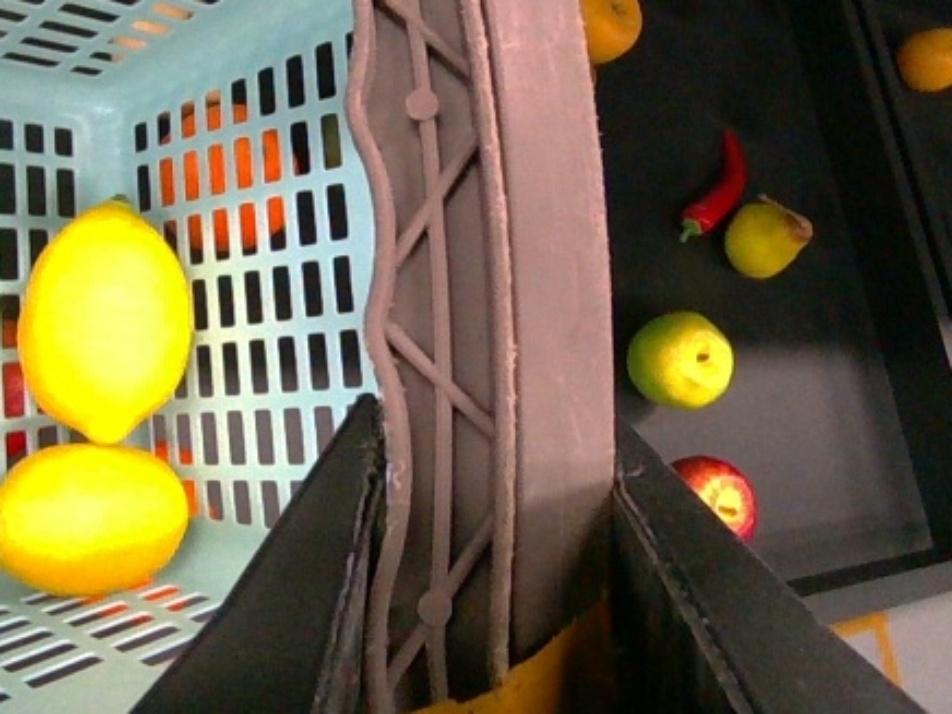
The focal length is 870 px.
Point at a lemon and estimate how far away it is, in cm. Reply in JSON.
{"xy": [105, 315], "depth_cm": 30.7}
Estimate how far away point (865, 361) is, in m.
0.892
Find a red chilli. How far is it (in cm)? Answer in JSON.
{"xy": [701, 215], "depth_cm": 81.9}
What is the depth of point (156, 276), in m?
0.327
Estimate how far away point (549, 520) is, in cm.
7.7
